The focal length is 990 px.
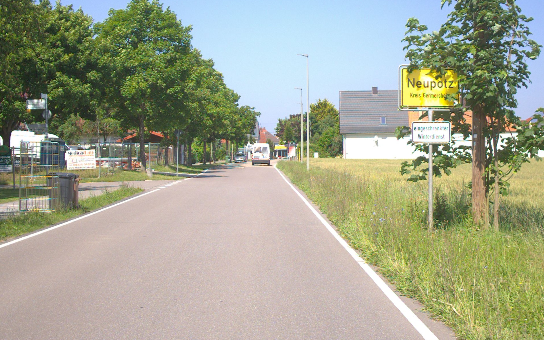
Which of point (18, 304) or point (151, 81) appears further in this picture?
point (151, 81)

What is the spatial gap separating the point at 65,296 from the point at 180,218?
1232 cm

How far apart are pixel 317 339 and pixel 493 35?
819 cm

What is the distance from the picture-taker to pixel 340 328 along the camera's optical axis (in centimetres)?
875

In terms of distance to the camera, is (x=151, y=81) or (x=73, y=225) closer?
(x=73, y=225)

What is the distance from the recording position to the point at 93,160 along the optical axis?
5216cm

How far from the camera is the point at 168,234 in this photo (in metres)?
18.5

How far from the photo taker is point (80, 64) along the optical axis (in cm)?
5363

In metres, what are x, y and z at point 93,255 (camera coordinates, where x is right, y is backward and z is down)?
(-2.65, -14.76, 1.26)

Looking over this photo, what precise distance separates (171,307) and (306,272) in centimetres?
332

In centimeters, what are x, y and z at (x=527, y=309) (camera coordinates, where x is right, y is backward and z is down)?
(223, -865, 121)

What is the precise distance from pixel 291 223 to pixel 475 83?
7323 millimetres

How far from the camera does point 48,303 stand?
33.1 feet

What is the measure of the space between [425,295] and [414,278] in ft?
2.55

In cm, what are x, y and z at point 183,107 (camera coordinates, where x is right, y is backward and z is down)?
(-521, -5873, -365)

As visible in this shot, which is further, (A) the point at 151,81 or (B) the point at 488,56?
(A) the point at 151,81

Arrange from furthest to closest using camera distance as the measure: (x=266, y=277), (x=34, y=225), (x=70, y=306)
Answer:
(x=34, y=225), (x=266, y=277), (x=70, y=306)

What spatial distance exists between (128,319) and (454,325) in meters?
2.94

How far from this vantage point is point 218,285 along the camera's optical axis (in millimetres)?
11410

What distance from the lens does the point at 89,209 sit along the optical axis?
2488 centimetres

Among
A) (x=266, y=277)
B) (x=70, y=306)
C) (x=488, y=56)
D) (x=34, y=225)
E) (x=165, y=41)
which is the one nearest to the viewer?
(x=70, y=306)

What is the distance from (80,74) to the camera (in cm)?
5392

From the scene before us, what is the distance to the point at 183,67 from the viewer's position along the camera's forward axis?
56685 millimetres
